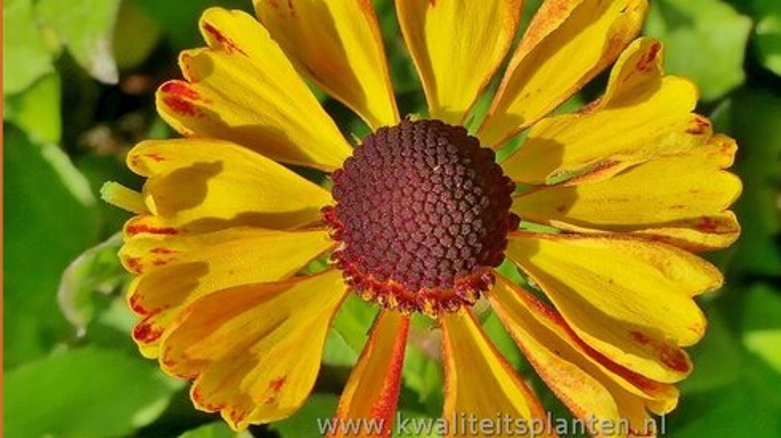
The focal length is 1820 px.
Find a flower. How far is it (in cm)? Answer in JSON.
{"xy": [431, 212], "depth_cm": 15.3}
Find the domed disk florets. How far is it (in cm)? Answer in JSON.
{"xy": [421, 217], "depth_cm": 15.3}
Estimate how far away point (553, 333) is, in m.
0.158
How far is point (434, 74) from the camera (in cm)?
16.2
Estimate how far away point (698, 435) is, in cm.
18.9
